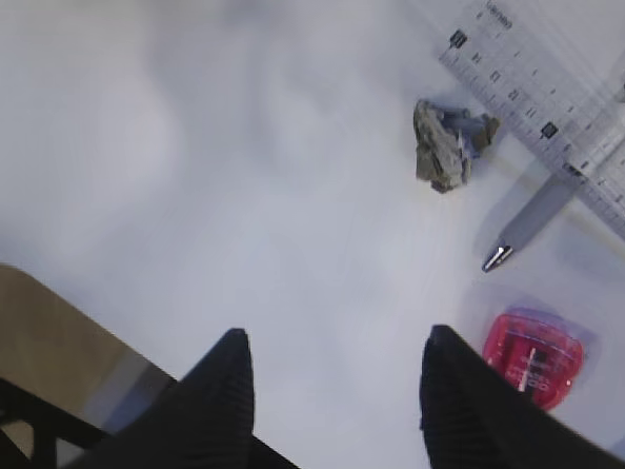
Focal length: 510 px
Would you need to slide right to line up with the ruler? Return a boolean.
True
